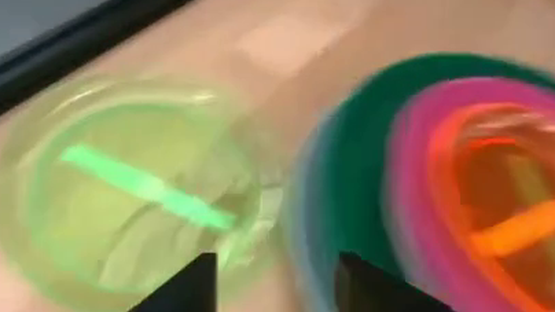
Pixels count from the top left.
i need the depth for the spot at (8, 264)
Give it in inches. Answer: 7.9 in
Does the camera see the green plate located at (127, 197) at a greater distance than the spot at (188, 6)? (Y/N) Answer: N
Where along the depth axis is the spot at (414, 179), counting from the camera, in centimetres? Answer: 22.5 cm
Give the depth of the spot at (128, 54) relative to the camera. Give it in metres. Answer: 0.296 m
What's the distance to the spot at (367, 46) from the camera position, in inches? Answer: 14.2 in
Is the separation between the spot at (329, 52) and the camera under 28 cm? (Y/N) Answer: N
